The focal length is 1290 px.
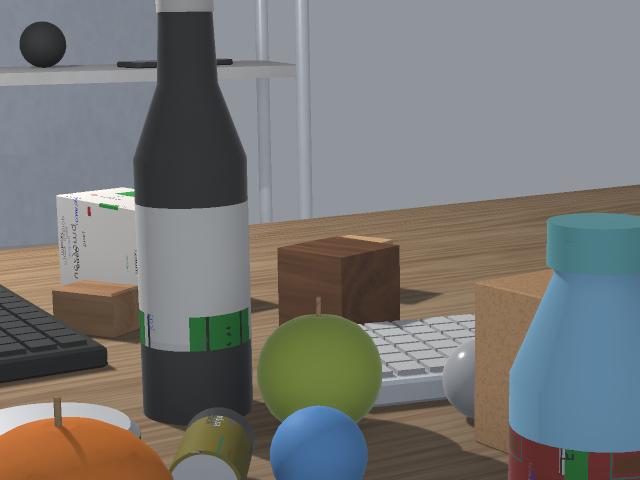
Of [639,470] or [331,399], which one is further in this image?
[331,399]

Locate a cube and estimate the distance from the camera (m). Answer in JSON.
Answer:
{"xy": [340, 279], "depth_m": 0.830}

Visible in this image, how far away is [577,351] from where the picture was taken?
1.188 ft

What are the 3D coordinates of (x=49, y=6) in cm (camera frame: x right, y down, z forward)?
(-105.8, -91.3, 506.4)

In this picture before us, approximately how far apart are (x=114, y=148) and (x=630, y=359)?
5.228m

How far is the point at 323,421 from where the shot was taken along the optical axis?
553 mm

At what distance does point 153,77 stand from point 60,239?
2.613 feet

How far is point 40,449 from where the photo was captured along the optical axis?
0.422 metres

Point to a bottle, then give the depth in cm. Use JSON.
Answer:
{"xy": [192, 230], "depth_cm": 66.2}

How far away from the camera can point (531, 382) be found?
36.9 centimetres

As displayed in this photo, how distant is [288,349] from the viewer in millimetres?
642

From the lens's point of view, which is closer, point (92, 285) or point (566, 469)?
point (566, 469)

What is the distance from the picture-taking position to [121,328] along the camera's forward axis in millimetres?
870

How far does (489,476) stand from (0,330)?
364 mm

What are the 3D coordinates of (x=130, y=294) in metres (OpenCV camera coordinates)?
(-0.128, 0.037, 0.877)

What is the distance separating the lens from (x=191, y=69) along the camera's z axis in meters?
0.663

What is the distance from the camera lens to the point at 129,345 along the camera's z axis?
2.783ft

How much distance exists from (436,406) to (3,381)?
25.7 cm

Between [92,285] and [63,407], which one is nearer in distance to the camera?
[63,407]
